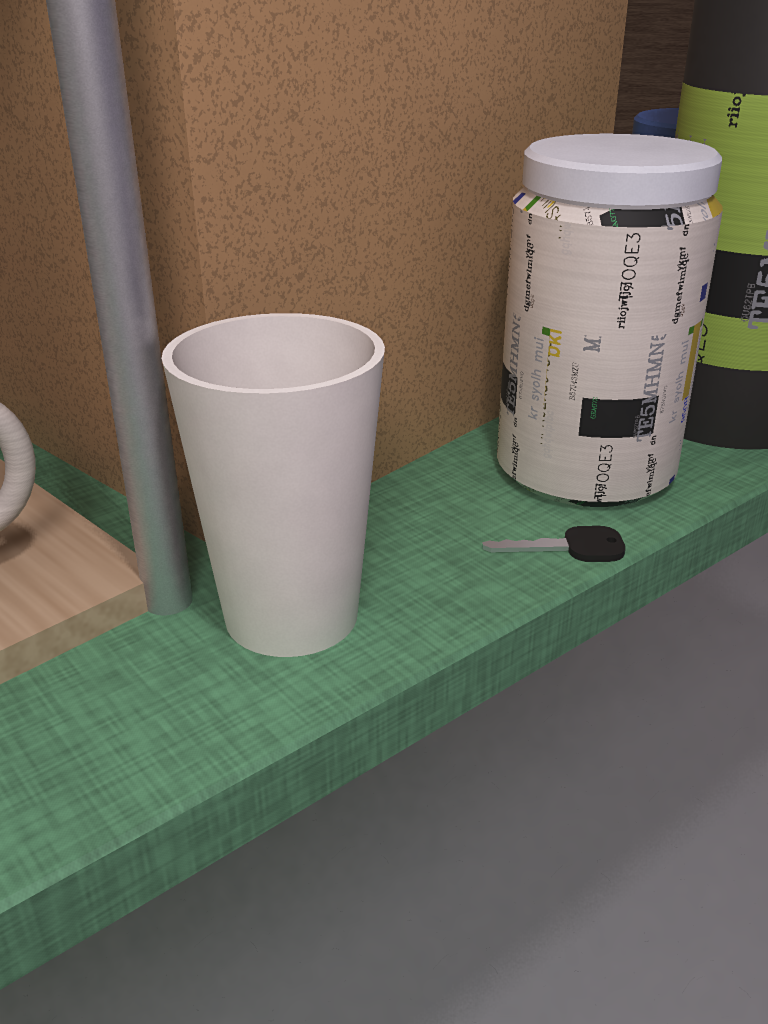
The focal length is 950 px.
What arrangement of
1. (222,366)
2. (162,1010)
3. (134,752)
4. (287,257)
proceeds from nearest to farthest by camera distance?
(134,752) → (222,366) → (287,257) → (162,1010)

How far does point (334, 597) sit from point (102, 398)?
0.152 m

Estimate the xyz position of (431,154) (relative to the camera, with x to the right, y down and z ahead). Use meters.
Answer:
(0.019, -0.144, 0.381)

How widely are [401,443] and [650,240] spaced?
142 mm

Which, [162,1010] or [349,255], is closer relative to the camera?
[349,255]

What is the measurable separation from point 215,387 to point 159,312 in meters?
0.094

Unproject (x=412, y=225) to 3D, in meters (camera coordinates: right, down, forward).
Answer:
(0.012, -0.117, 0.388)

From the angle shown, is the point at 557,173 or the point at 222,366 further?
the point at 557,173

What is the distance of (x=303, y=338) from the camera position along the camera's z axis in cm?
31.9

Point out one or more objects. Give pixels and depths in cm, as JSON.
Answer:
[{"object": "key", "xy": [573, 542], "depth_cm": 37.7}, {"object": "cup", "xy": [280, 468], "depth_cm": 27.6}]

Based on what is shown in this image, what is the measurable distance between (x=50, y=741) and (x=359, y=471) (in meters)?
0.124

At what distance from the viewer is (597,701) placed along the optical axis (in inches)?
47.93

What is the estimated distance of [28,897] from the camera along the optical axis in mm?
241

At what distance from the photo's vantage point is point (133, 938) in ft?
3.040

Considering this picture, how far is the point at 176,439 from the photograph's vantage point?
0.369 meters

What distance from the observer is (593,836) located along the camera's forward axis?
103.1cm

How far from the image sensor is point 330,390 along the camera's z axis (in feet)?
0.875

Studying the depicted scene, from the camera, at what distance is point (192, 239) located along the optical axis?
1.029ft
